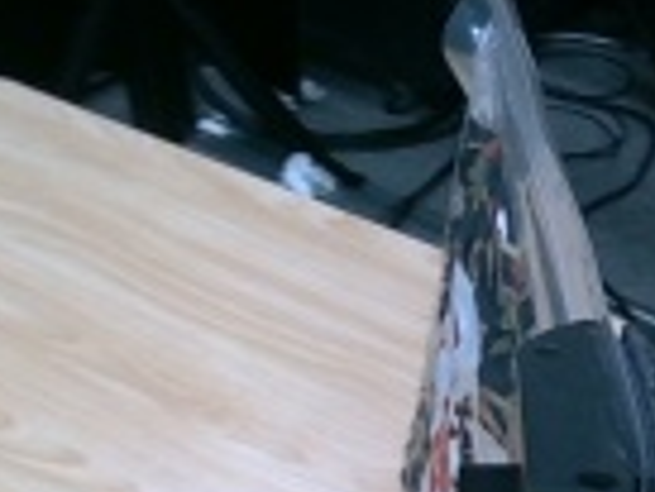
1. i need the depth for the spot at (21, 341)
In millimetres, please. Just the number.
611
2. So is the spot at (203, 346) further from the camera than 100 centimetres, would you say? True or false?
false
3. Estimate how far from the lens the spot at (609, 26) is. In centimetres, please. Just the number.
212.1
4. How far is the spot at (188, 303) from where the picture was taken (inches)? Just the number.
24.5
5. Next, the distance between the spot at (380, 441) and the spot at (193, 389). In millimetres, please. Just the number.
108
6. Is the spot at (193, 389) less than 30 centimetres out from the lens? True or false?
false
